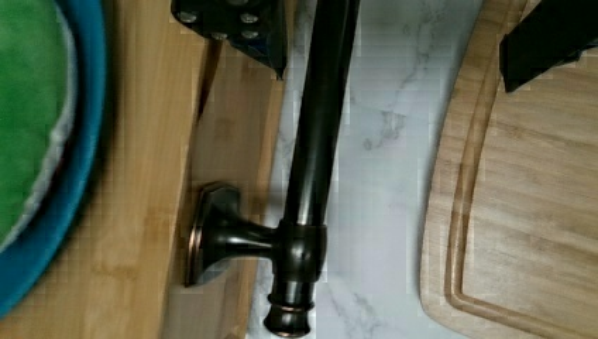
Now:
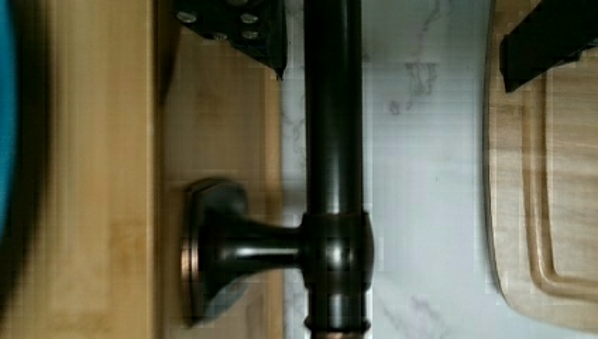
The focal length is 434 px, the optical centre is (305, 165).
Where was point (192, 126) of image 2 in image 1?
[211, 144]
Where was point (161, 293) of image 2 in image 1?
[174, 259]
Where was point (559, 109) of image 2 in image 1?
[486, 171]
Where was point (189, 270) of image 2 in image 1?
[194, 247]
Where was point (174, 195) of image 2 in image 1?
[191, 193]
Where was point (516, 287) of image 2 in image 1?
[431, 298]
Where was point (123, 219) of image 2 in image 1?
[157, 206]
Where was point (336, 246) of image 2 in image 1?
[299, 244]
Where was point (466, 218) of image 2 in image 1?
[406, 239]
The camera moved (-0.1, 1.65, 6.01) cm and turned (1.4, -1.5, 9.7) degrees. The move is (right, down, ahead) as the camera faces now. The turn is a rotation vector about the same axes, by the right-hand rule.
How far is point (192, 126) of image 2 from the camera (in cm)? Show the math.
Match in image 1: (211, 144)
Lens distortion: small
With the camera's turn undone = (211, 144) rotated by (-1.4, 1.5, -9.7) degrees = (222, 170)
Disparity in y = 170 - 126 = 44 px
Pixels from centre = 170 - 165 = 5 px
Depth = (focal length · move down - pixels from centre · move ahead) / disparity = (434 · 1.65 - 5 · 6.01) / 44 = (716.1 - 30.05) / 44 = 686.05 / 44 = 15.6 cm
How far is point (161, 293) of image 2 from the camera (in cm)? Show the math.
Match in image 1: (174, 259)
Lens distortion: small
With the camera's turn undone = (174, 259) rotated by (-1.4, 1.5, -9.7) degrees = (204, 289)
Disparity in x = 204 - 161 = 43 px
Pixels from centre = 204 - 305 = -101 px
Depth = (focal length · move right - pixels from centre · move ahead) / disparity = (434 · (-0.1) - (-101) · 6.01) / 43 = (-43.4 - (-607.01)) / 43 = 563.61 / 43 = 13.1 cm
